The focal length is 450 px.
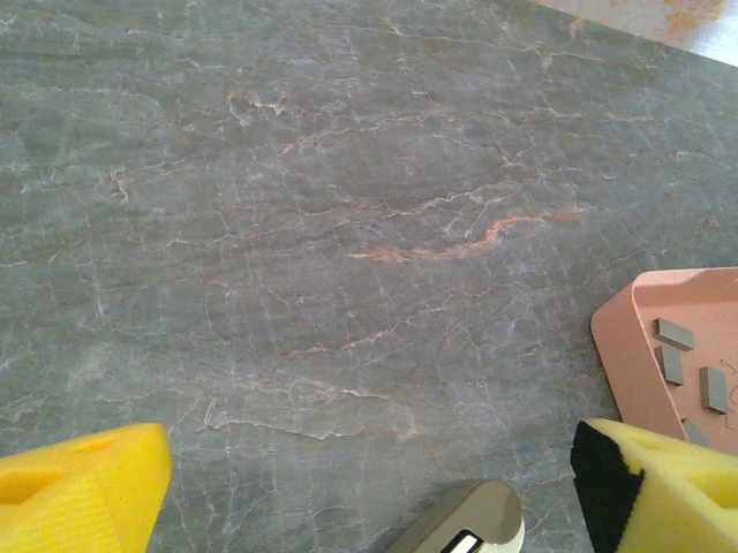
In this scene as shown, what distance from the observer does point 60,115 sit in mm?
259

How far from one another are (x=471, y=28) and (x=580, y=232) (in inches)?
8.13

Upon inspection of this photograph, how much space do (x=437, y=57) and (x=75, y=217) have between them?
28.5cm

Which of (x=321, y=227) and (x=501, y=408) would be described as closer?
(x=501, y=408)

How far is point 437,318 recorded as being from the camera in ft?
0.856

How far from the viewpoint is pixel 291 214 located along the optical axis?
267mm

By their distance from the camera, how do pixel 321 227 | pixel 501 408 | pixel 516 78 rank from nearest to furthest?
pixel 501 408 → pixel 321 227 → pixel 516 78

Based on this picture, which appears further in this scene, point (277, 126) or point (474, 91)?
point (474, 91)

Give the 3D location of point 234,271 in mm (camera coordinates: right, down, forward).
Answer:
(-69, -3, 244)

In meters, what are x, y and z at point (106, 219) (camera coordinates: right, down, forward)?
(-0.136, -0.031, 0.239)

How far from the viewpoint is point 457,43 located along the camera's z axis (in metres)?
0.375

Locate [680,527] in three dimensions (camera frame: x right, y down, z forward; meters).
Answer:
(0.044, 0.034, 0.062)

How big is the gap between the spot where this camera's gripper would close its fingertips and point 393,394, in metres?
0.146

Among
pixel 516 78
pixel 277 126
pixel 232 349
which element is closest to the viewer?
pixel 232 349

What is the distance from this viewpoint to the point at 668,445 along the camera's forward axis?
0.251ft

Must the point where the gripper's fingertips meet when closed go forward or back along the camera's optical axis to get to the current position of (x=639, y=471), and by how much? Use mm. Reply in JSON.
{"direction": "back", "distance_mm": 23}

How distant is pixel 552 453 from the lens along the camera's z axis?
243 mm

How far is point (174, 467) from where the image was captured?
0.199m

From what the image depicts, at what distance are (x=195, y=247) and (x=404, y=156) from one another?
0.491 feet

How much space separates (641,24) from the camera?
446 millimetres

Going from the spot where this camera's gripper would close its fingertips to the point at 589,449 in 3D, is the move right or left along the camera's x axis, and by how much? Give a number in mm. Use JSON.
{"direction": "right", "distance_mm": 42}

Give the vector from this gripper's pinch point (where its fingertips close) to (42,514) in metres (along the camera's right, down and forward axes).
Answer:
(-0.045, -0.003, -0.033)

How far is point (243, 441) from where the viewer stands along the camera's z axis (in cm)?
21.0

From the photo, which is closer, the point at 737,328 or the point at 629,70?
the point at 737,328

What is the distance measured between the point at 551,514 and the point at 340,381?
0.127 meters

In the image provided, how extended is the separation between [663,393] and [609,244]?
126 mm

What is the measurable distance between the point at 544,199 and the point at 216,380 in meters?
0.249
